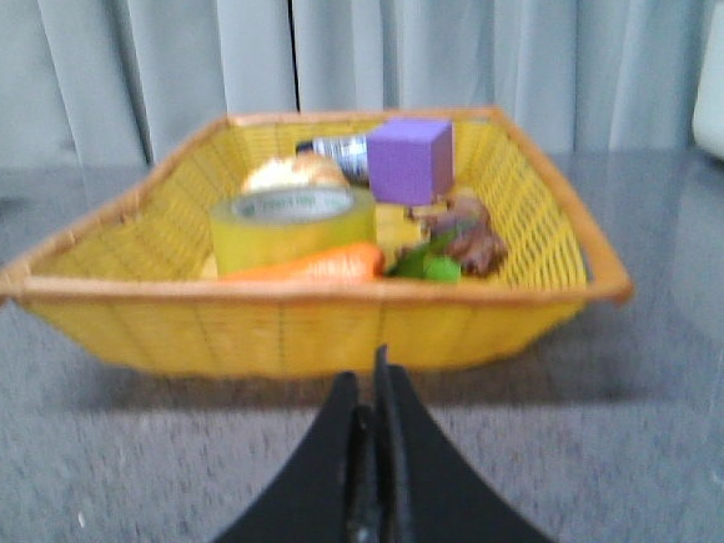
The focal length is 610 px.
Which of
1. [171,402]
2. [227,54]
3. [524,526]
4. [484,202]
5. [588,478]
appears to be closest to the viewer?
[524,526]

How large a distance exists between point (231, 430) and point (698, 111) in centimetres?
59.8

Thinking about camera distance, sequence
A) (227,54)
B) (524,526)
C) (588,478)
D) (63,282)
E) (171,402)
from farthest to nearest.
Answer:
(227,54)
(171,402)
(63,282)
(588,478)
(524,526)

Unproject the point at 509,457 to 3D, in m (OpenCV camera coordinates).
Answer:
(0.063, 0.079, 0.267)

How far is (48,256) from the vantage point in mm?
317

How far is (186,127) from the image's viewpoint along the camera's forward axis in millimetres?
759

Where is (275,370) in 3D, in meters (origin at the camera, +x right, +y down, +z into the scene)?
(-0.045, 0.051, 0.319)

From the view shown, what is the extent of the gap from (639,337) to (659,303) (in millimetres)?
48

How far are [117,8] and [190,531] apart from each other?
0.65 m

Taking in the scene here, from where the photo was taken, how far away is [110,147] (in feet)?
2.51

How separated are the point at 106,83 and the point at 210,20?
14.5 centimetres

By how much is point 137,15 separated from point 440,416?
0.61 m

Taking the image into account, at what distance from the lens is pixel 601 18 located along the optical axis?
70.1 centimetres

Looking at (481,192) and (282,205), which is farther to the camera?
(481,192)

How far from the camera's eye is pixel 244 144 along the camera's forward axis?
59.6cm

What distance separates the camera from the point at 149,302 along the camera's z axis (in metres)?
0.27

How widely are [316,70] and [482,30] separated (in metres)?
0.20

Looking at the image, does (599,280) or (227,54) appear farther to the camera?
(227,54)

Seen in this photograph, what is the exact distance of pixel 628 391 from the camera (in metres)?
0.30

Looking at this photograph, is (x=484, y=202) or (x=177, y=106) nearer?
(x=484, y=202)

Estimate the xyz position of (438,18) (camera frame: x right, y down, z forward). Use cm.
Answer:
(8.7, -28.7, 69.0)

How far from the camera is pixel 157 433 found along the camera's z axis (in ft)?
0.96

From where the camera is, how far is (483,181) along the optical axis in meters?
0.55
